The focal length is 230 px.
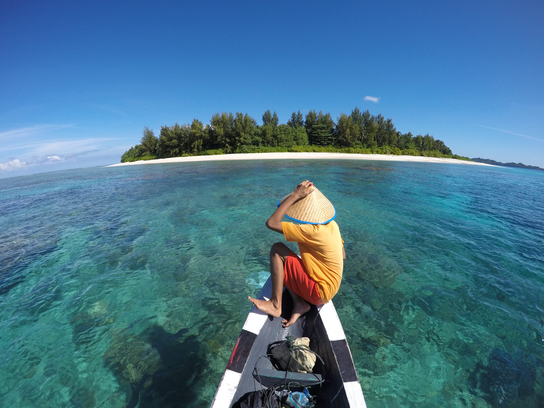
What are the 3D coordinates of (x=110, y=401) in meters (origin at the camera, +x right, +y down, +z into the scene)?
(-1.87, 2.29, 2.61)

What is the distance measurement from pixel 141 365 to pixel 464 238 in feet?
28.2

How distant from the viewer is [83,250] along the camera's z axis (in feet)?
20.7

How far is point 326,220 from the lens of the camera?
219cm

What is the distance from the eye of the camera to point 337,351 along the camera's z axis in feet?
6.75

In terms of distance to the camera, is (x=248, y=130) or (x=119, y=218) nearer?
(x=119, y=218)

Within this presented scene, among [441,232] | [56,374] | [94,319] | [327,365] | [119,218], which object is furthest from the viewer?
[119,218]

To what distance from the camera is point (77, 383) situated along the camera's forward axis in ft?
9.27

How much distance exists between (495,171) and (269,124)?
40.3 metres

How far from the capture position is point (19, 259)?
5.98 meters

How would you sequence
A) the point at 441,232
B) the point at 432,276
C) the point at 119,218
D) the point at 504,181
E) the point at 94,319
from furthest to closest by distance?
1. the point at 504,181
2. the point at 119,218
3. the point at 441,232
4. the point at 432,276
5. the point at 94,319

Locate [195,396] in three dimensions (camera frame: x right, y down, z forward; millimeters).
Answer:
(-894, 2254, 2643)

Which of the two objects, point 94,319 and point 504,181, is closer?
point 94,319

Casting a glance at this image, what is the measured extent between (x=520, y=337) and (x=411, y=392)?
2.20 metres

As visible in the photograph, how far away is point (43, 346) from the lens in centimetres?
338

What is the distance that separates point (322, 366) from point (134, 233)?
23.9 ft

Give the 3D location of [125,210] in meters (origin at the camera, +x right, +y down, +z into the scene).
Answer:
(-6.73, 0.30, 10.32)

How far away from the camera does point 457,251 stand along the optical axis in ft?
19.8

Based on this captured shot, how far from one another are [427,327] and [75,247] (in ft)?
28.7

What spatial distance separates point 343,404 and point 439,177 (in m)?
25.1

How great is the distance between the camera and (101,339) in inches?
136

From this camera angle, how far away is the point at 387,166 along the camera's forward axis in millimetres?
29500

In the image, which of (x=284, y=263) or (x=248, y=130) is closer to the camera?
(x=284, y=263)
